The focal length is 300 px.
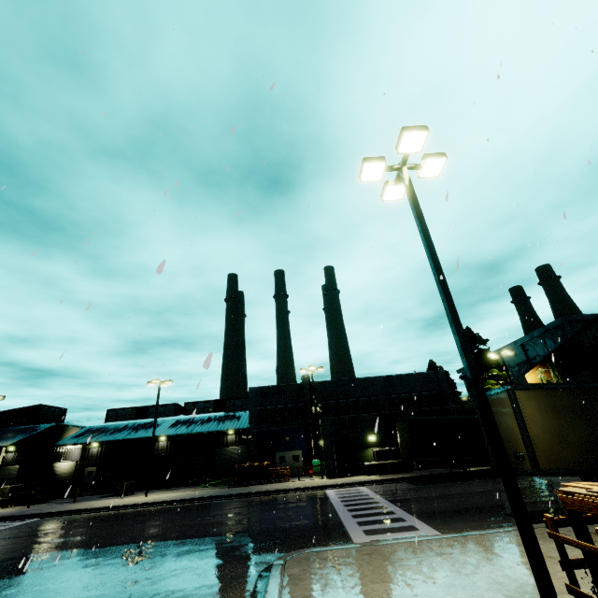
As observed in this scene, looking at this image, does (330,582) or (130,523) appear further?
(130,523)

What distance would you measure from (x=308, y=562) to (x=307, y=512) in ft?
27.0

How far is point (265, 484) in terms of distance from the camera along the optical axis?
1049 inches

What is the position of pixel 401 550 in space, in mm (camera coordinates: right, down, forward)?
(2652, 6527, 7750)

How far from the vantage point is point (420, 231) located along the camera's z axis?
786 centimetres

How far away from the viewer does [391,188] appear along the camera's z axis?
9477mm

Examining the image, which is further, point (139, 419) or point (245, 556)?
point (139, 419)

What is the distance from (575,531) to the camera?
478 centimetres

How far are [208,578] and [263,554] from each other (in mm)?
2031

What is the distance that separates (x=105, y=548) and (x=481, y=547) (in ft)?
44.3

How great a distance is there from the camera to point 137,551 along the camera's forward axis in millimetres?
10898

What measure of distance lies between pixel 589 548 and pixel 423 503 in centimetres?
1198

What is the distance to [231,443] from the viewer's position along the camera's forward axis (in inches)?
1636

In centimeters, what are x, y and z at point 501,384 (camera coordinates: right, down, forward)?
(2197, 928, 3247)

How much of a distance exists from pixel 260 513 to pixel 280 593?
11.2 metres

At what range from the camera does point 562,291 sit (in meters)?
50.2

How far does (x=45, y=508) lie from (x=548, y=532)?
111ft

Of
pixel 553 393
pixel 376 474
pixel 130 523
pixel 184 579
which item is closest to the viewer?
pixel 184 579

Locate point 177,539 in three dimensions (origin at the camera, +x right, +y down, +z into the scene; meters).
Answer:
(-4.88, 9.69, 12.05)

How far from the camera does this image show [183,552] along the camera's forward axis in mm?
10281

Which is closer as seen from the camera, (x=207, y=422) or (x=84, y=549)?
(x=84, y=549)

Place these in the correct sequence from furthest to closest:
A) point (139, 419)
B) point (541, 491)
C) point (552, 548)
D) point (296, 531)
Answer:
point (139, 419) > point (541, 491) > point (296, 531) > point (552, 548)

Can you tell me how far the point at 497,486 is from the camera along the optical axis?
55.7 ft
